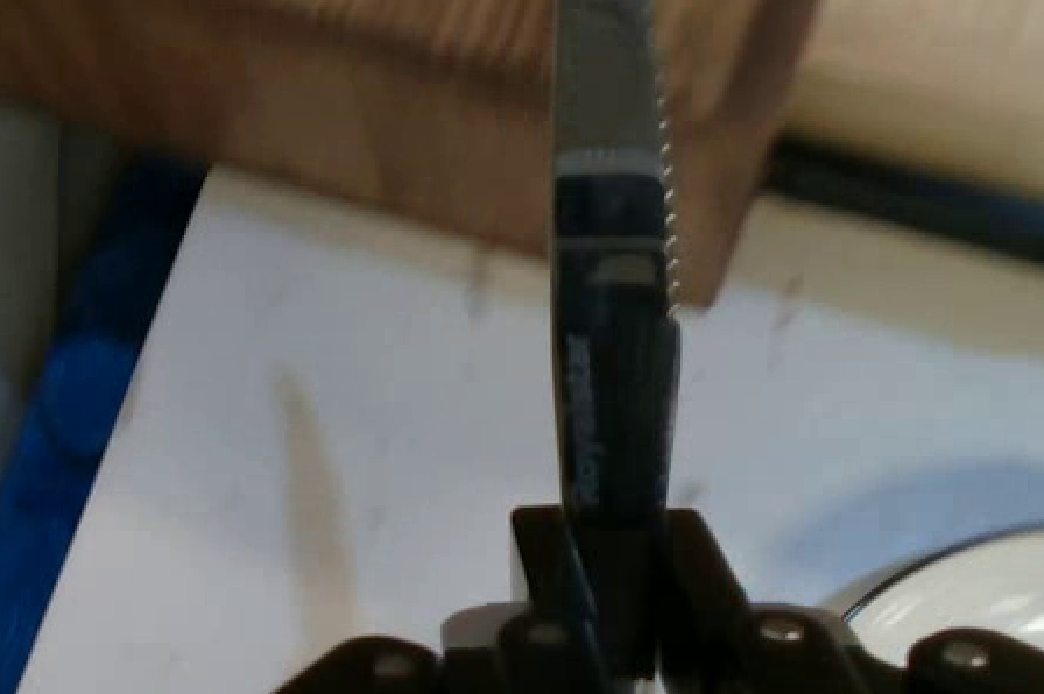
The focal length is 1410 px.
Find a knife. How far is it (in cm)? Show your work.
Pixel: (614, 180)
Endpoints: (552, 237), (671, 234)
Size in the image = √((671 − 552)² + (237 − 234)²) = 119 px
Physical size ≈ 1.4 cm
Depth = focal length × physical size / size in the image = 1410 × 1.4 / 119 = 16.6 cm
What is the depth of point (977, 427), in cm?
42.5
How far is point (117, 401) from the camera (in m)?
0.66
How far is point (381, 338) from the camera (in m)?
0.46
